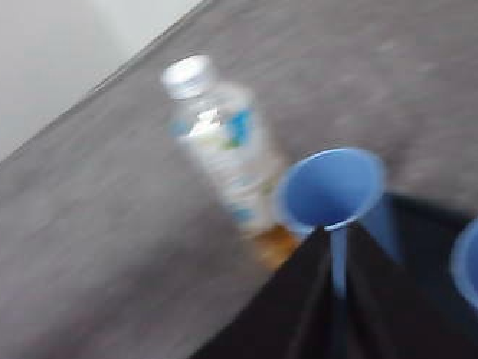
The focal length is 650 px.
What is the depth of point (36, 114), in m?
1.384
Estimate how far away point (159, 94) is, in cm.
88.5
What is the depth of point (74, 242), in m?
0.697
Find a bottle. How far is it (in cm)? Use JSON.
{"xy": [219, 127], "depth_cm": 48.3}
